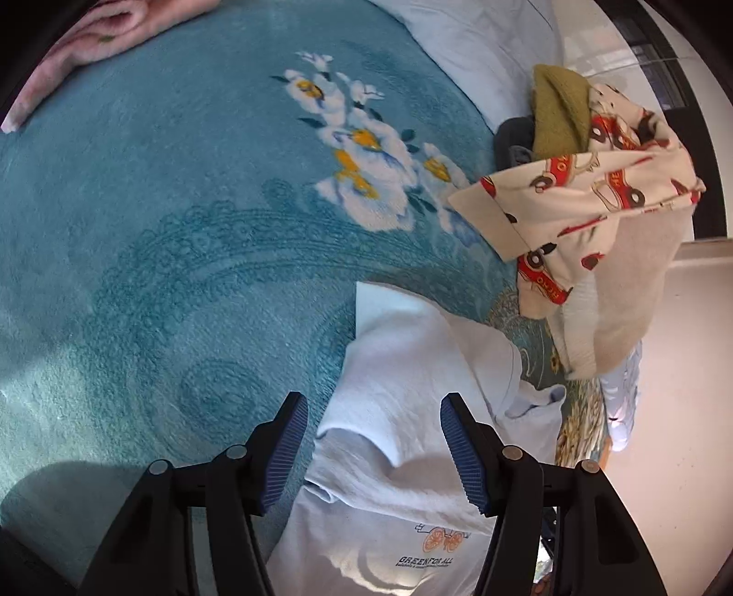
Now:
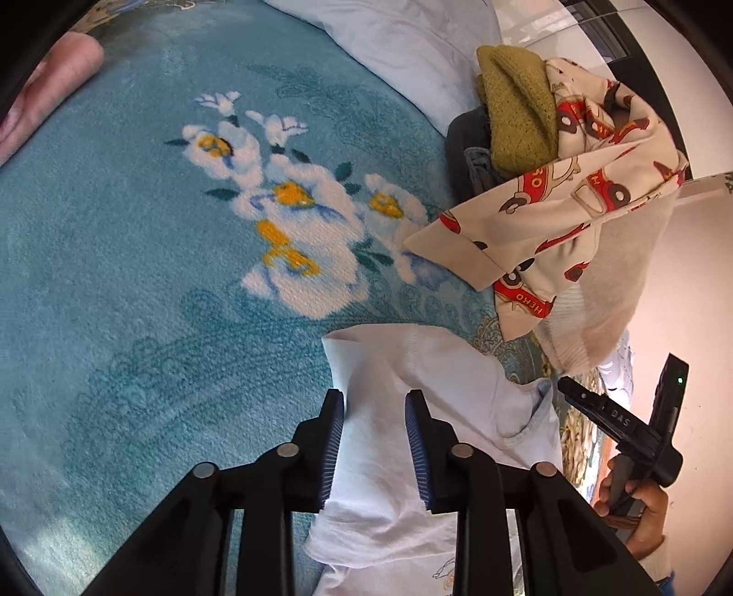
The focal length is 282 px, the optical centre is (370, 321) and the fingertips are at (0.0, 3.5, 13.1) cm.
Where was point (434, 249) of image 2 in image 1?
[472, 209]
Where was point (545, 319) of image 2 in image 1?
[560, 309]
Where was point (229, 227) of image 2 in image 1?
[314, 146]
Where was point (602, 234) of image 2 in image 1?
[618, 232]
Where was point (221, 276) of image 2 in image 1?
[301, 176]
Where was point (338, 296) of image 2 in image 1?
[388, 220]
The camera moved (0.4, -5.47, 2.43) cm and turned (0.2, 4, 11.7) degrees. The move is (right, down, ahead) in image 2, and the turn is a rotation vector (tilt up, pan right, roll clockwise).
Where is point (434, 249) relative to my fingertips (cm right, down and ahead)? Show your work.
In image 1: (472, 209)
Lens distortion: too large to triangulate
Depth by eye ≈ 19.2 cm
Right of the camera ≈ 4.5 cm
Down from the camera ≈ -5.1 cm
Offset = (right, down, depth) - fingertips = (4.5, -5.1, 19.2) - (0.0, 3.5, 13.1) = (4.5, -8.6, 6.1) cm
Between the fingers? no
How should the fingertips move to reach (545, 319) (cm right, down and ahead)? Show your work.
In image 1: (560, 309)
Lens distortion: too large to triangulate
Depth by eye ≈ 28.5 cm
Right of the camera ≈ 20.4 cm
Down from the camera ≈ -0.2 cm
Offset = (right, down, depth) - fingertips = (20.4, -0.2, 28.5) - (0.0, 3.5, 13.1) = (20.4, -3.7, 15.4) cm
Between the fingers? no
